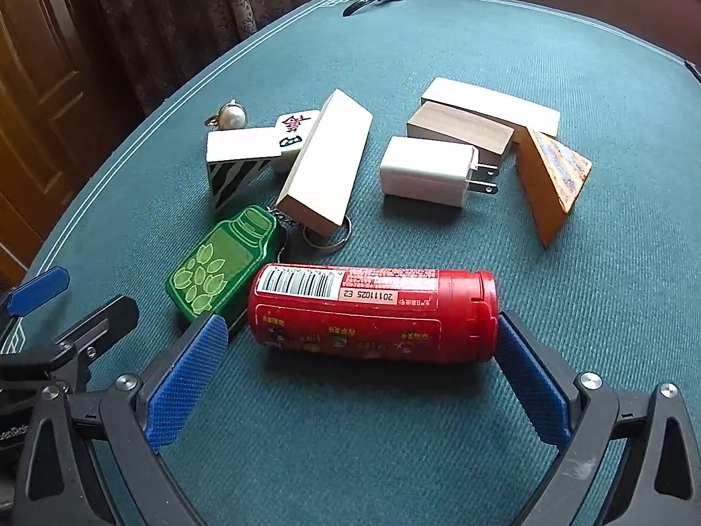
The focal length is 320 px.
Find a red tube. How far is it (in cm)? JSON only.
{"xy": [414, 314], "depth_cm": 10.2}
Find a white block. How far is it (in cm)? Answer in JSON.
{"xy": [507, 110], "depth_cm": 17.8}
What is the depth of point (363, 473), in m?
0.09
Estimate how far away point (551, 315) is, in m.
0.12
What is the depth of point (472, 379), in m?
0.11
